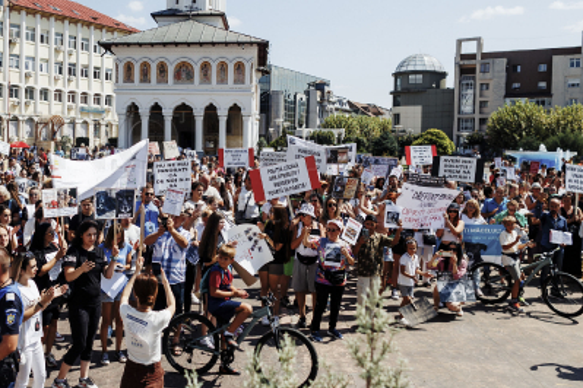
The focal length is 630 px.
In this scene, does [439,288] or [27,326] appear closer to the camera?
[27,326]

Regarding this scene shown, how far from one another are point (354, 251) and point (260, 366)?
24.8 feet

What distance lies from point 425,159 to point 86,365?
577 inches

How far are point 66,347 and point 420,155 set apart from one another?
1375cm

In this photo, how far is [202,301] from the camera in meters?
7.30

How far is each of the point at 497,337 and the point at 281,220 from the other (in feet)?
11.5

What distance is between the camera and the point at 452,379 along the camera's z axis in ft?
25.6

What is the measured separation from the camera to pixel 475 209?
38.0 feet

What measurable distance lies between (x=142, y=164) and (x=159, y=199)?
1894 millimetres

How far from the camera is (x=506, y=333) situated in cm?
996

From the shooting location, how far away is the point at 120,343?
26.8 ft

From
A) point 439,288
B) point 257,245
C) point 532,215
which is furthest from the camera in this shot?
point 532,215

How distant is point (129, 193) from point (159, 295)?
5.29 m

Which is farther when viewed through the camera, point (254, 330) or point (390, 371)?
point (254, 330)

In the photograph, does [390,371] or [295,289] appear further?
[295,289]

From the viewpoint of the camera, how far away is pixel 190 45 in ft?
168

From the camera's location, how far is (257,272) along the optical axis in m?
9.40

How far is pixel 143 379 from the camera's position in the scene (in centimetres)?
468

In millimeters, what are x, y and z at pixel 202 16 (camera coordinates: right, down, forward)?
(-8748, -17132, 59081)

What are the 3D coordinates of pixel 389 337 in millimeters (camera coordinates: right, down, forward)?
(402, 616, 2840)

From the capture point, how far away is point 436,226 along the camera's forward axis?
11062mm

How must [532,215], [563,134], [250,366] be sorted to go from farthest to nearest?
[563,134]
[532,215]
[250,366]

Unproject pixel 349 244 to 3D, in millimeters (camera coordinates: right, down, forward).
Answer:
(833, 757, 9912)
